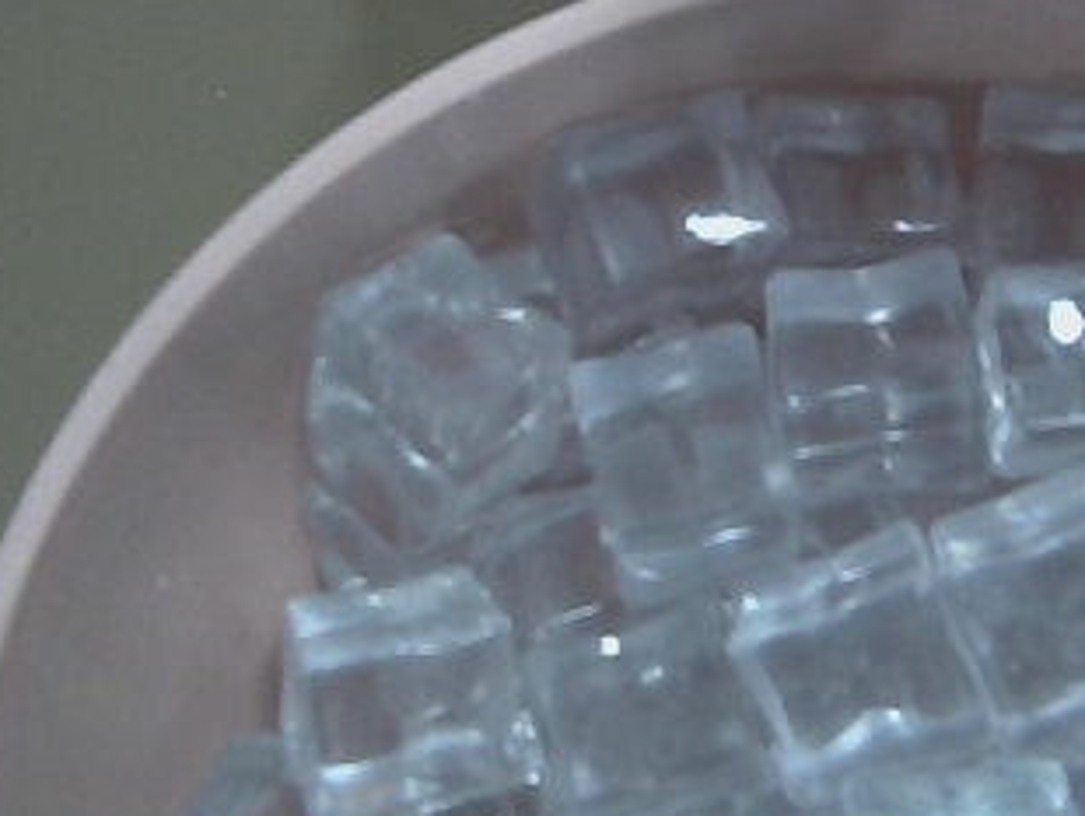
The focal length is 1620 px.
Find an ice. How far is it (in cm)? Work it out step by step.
Pixel: (400, 698)
Opposite edges: (283, 721), (516, 672)
Size in pixels = sqrt((516 - 283)^2 + (721 - 672)^2) = 238 px
Actual size ≈ 2.7 cm
Depth = focal length * actual size / size in pixels = 1620 * 2.7 / 238 = 18.4 cm
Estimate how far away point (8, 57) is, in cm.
24.9
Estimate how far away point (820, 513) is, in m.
0.19
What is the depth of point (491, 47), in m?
0.15
